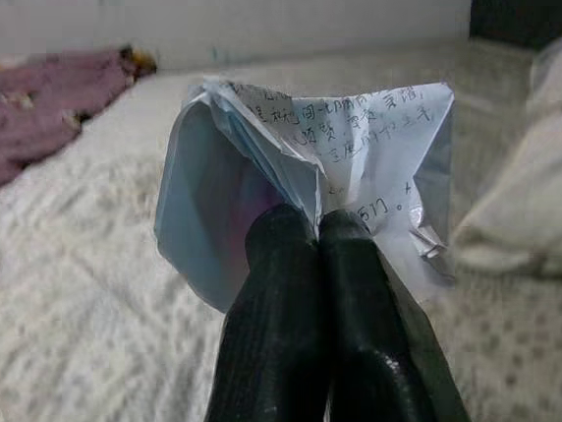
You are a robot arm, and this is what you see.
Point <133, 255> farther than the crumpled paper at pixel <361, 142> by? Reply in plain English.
With the crumpled paper at pixel <361, 142> set to zero depth, point <133, 255> sits at 27.0 cm.
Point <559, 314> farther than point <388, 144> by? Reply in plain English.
With point <388, 144> set to zero depth, point <559, 314> sits at 14.4 cm.
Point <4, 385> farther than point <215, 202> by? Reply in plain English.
With point <215, 202> set to zero depth, point <4, 385> sits at 16.7 cm.
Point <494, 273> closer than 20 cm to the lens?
no
